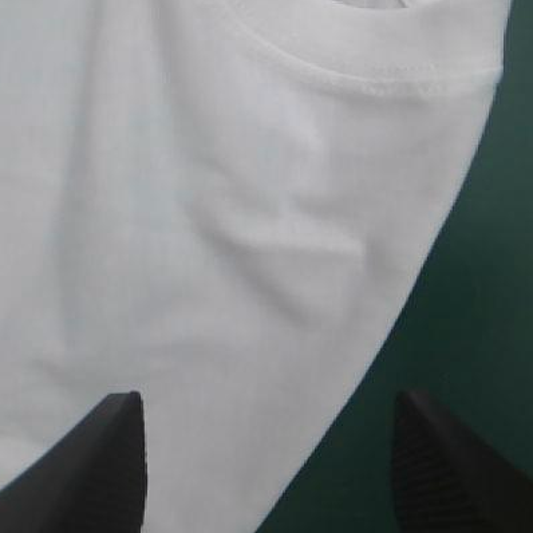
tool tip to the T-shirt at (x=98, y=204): 0.12 m
